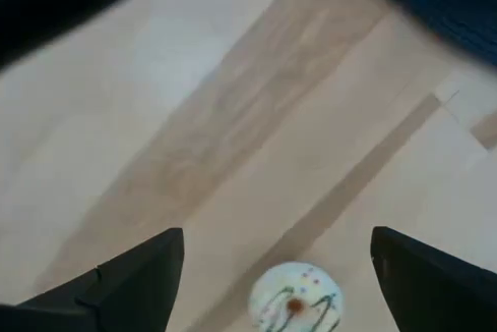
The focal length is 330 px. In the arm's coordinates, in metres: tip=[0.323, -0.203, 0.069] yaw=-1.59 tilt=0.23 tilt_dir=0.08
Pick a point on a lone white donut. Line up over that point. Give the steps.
Lone white donut: at (294, 307)
Going straight down, the gripper lands at: (272, 203)
Gap right in the picture ≈ 0.012 m
Gap up in the picture ≈ -0.057 m
Picture right, in the arm's axes = (cos(yaw), sin(yaw)) = (cos(-1.59), sin(-1.59)) = (-0.019, -1.000)
Picture up, in the arm's axes = (-sin(yaw), cos(yaw)) = (1.000, -0.019)
Move = gap right × picture right + gap up × picture up = 0.012 × (-0.019, -1.000) + (-0.057) × (1.000, -0.019) = (-0.057, -0.011) m
Target = tip + move = (0.323, -0.203) + (-0.057, -0.011) = (0.266, -0.214) m
Distance to move = √((-0.057)² + (-0.011)²) = 0.058 m
Lined up to begin with (within 0.02 m)? 0.058 ≥ 0.02, so no
